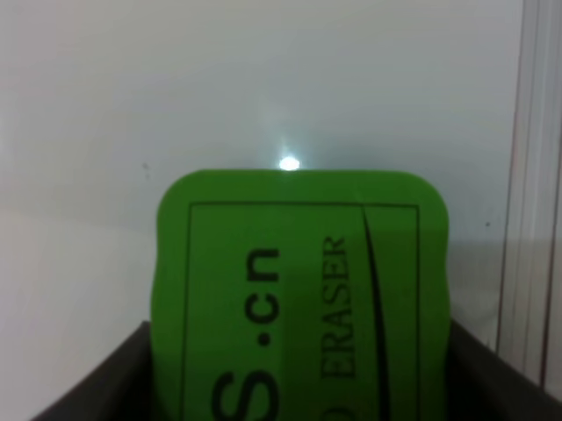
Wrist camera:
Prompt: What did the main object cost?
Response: Can't tell from a photo.

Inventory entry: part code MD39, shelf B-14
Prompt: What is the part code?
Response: The part code is MD39.

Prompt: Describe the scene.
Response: A green block with rounded corners and dark printing, including the word "ERASER" and ".cn", fills the lower middle of the view. Behind it is a pale, shiny surface with a small bright reflection and a ridged strip along the right side. Dark shapes, likely gripper fingers, show at the lower left and lower right.

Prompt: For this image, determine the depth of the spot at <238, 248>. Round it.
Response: 0.10 metres

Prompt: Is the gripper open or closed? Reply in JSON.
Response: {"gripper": "not fully closed"}

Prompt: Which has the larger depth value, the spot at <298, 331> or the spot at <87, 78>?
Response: the spot at <87, 78>

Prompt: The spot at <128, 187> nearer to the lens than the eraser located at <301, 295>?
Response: nope

